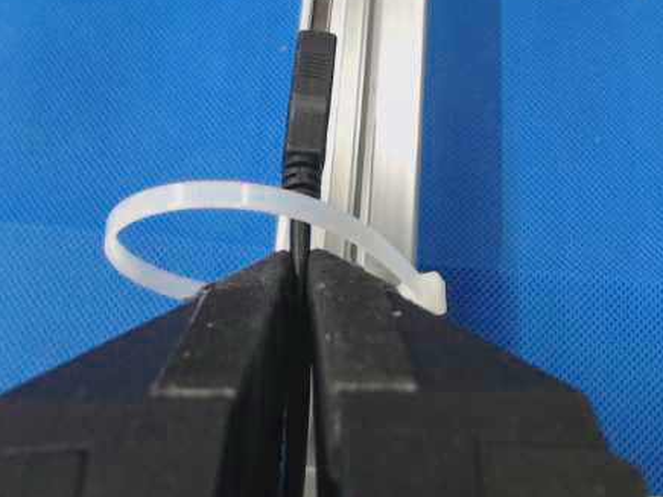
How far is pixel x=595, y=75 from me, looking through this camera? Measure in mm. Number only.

261

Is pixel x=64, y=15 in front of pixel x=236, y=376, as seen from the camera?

No

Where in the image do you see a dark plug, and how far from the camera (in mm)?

x=310, y=101, 167 mm

